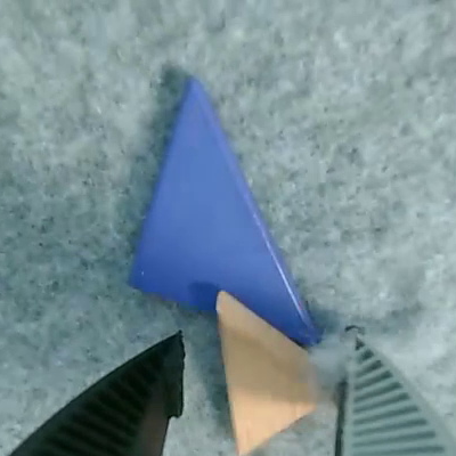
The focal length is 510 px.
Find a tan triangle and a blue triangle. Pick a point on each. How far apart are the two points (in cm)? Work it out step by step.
Tan triangle: at (261, 382), depth: about 12.3 cm
Blue triangle: at (205, 229), depth: about 11.7 cm
Gap in the image plane: about 3.8 cm
Depth gap = 12.3 - 11.7 = 0.6 cm
Straight-line distance = sqrt(gap in the image plane^2 + depth gap^2) = sqrt(3.8^2 + 0.6^2) = 3.8 cm
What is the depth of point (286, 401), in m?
0.125
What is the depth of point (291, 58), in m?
0.109
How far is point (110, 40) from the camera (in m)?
0.111
